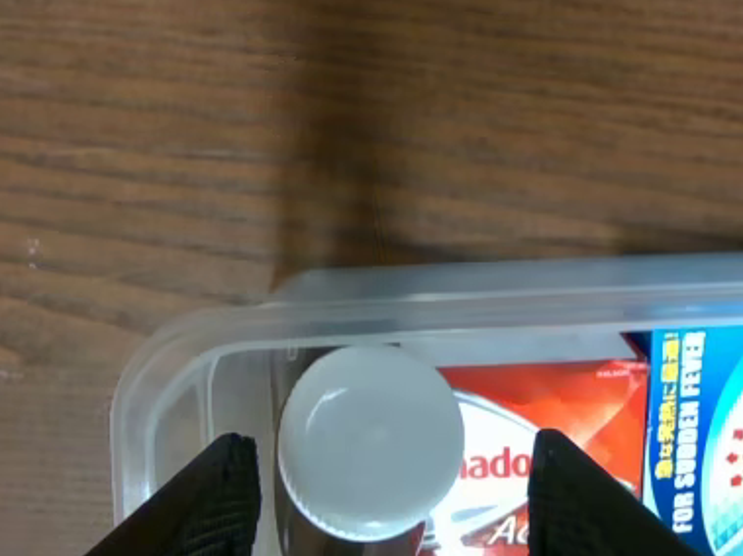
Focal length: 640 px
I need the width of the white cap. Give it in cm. 2.9
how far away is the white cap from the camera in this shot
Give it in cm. 9.8
